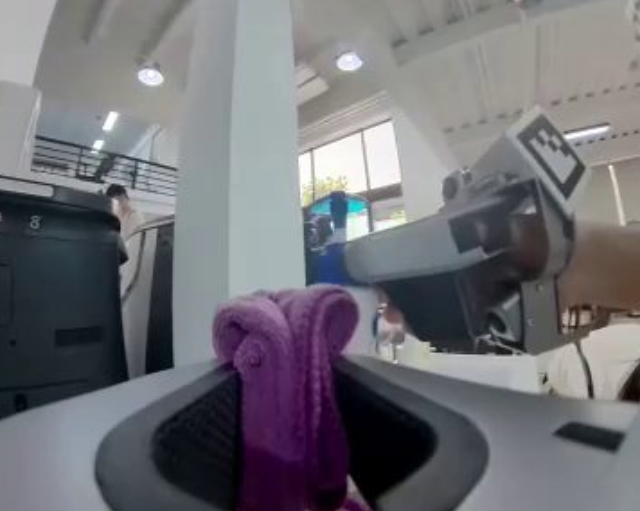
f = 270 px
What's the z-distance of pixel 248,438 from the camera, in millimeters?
85
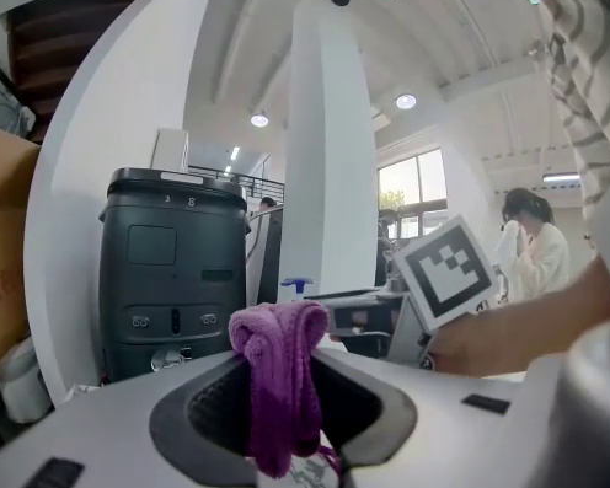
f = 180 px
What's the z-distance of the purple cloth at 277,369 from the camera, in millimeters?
81
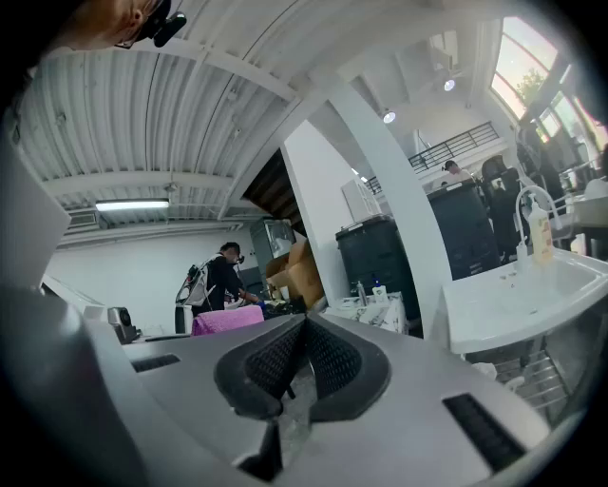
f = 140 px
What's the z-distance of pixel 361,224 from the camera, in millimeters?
1123
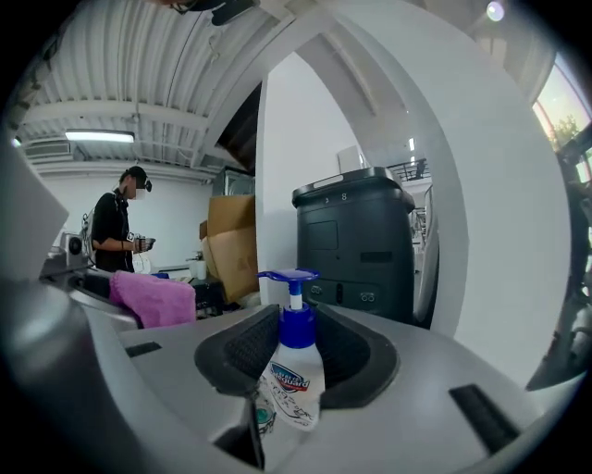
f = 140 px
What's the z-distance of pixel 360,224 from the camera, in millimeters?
507
